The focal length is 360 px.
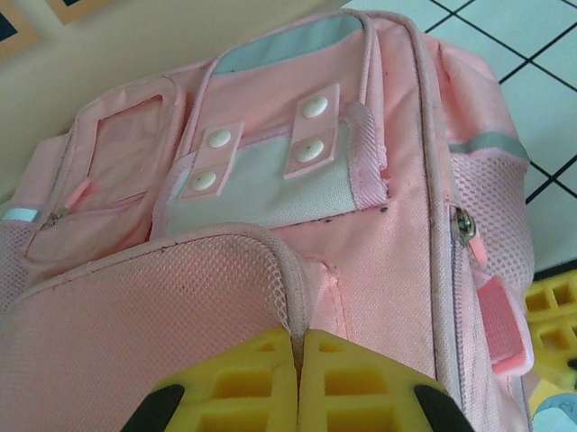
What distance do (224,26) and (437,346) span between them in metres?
0.388

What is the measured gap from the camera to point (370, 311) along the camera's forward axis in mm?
119

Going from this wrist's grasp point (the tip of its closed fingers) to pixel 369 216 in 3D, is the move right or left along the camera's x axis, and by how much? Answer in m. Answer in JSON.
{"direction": "right", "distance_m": 0.029}

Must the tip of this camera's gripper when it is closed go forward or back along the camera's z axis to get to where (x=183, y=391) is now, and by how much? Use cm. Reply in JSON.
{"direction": "back", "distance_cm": 3.2}

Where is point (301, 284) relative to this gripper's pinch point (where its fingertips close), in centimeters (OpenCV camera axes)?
(0.3, -1.6, 0.4)

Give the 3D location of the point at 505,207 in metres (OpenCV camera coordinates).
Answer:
(0.098, -0.005, 0.158)

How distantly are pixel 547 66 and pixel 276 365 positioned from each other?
0.437 metres

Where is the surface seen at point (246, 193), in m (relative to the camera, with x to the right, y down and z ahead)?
(-0.018, -0.011, 0.161)

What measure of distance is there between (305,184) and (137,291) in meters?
0.076

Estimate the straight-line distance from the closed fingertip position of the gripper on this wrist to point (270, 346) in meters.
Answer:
0.015

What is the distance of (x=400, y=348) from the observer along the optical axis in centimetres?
11.3

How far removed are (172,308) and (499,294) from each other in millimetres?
119

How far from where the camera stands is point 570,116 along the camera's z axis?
1.100ft

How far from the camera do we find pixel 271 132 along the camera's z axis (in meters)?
0.177

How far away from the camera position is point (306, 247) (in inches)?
5.36

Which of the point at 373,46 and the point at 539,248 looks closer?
the point at 373,46

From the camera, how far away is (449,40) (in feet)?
1.267

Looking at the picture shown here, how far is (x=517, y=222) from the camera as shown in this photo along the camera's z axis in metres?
0.157

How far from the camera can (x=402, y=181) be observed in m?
0.135

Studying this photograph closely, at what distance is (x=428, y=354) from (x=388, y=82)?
4.67 inches

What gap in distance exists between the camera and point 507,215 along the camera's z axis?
0.514 ft

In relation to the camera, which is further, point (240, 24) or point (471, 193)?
point (240, 24)

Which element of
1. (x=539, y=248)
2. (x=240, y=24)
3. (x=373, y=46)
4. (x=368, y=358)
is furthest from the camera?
(x=240, y=24)

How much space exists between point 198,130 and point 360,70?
92 mm

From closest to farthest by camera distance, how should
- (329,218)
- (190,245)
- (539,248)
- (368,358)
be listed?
(368,358) < (190,245) < (329,218) < (539,248)

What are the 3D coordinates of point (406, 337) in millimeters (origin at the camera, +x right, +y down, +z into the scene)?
(38, 38, 113)
